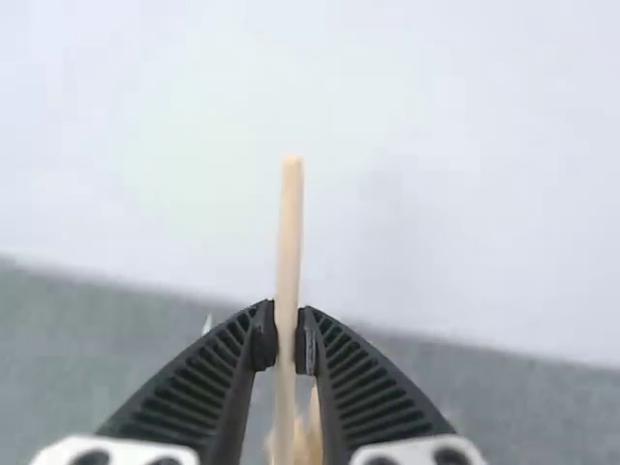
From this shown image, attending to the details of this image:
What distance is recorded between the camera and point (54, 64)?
0.35 meters

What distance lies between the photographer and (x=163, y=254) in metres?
0.49

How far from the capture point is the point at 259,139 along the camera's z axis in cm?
38.1

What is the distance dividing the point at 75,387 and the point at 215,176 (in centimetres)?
23.3

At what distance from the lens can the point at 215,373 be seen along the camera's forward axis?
9.5cm

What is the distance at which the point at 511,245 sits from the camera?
1.444 ft

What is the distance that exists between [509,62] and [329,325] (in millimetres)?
301

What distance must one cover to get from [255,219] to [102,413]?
22.2 cm

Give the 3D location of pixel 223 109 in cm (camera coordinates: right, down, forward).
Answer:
(-6.8, -9.8, 36.7)

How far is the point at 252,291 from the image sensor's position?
509mm

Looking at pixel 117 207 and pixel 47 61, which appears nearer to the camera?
pixel 47 61

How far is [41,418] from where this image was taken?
38.0 centimetres

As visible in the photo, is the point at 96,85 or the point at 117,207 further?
the point at 117,207

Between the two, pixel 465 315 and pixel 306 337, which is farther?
pixel 465 315

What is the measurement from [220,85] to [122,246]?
0.23 m

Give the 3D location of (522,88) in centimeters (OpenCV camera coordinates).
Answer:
(16.8, -10.8, 34.3)

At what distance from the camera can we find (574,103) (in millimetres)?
348
